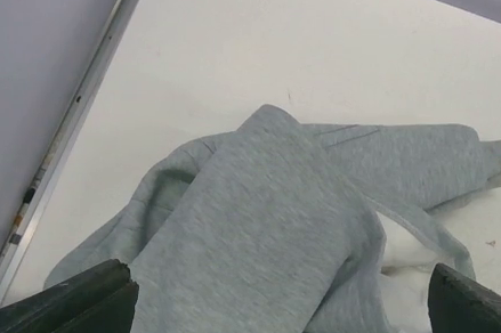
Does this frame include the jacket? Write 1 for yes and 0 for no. 1
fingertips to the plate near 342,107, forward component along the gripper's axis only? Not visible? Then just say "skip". skip
